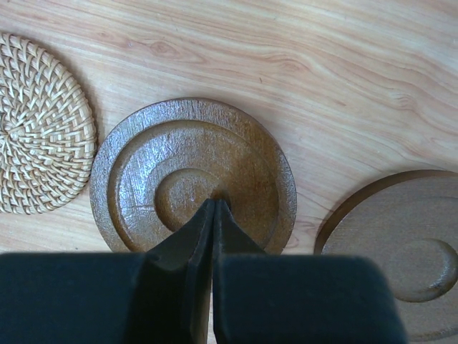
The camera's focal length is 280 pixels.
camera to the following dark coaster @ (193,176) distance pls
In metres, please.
approximately 0.146 metres
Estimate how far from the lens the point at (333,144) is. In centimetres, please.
approximately 14.2 centimetres
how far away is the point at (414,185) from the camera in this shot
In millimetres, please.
approximately 136 millimetres
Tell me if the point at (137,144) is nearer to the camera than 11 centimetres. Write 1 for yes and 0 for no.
0
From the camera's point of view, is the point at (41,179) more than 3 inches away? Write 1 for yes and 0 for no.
1
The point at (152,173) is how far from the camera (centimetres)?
approximately 14.6 centimetres
